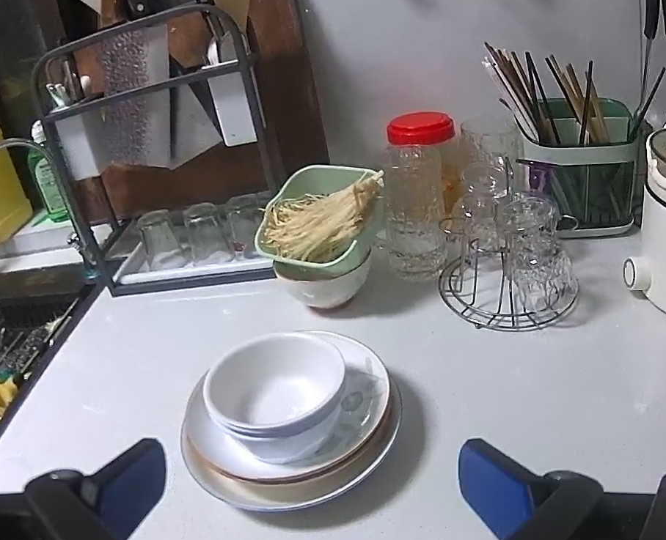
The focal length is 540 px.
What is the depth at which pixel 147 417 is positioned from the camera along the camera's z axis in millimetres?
543

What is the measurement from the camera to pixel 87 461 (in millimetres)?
496

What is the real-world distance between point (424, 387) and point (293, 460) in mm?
161

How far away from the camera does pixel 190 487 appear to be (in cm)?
45.6

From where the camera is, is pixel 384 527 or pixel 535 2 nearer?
pixel 384 527

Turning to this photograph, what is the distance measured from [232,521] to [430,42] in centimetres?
64.1

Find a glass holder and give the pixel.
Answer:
[510, 282]

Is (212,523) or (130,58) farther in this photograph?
(130,58)

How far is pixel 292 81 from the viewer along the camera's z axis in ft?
2.303

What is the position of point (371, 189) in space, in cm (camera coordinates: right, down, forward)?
(4.1, -8.7, 57.9)

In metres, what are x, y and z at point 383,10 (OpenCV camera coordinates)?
(0.072, -0.359, 0.689)

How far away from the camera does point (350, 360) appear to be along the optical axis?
0.514 m

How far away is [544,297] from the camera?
0.535 m

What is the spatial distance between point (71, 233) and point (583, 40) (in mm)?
872

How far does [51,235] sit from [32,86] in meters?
0.443

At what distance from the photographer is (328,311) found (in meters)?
0.657

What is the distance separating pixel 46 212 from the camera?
104.7cm

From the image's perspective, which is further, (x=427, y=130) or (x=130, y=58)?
(x=427, y=130)
